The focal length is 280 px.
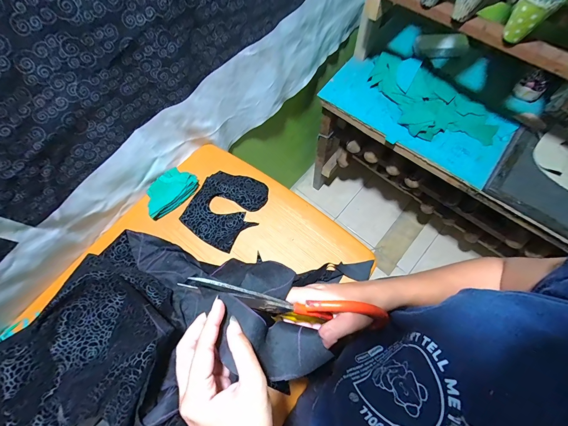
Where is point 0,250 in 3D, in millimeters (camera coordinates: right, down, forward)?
(-414, 54, 411)

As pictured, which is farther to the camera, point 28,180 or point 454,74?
point 454,74

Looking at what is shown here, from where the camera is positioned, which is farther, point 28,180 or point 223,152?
point 223,152

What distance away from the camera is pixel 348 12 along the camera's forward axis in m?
0.75

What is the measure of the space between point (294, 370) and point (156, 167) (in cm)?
48.8

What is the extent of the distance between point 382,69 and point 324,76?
19.2 centimetres

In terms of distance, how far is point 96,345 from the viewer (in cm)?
48.4

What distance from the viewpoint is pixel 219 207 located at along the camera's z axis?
0.58 metres

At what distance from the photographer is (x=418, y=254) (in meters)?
1.22

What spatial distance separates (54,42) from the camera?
0.33 meters

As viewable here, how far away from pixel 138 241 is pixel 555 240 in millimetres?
958

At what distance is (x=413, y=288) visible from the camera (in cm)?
31.7

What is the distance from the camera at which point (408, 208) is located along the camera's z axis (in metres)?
1.33

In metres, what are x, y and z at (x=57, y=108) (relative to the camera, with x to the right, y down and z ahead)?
(-0.297, -0.137, 0.368)

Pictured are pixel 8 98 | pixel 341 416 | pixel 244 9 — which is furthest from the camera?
pixel 244 9

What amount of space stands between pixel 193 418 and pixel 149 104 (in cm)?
45.9

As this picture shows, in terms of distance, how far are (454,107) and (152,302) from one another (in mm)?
866

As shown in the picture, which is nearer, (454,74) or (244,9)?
(244,9)

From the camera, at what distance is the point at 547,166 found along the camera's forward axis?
70.9 centimetres

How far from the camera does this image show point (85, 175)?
460 millimetres

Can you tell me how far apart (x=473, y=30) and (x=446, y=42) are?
0.991ft

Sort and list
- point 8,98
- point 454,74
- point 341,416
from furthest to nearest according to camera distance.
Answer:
point 454,74 → point 8,98 → point 341,416

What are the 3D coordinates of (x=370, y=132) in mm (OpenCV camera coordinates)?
(247, -228, 799)
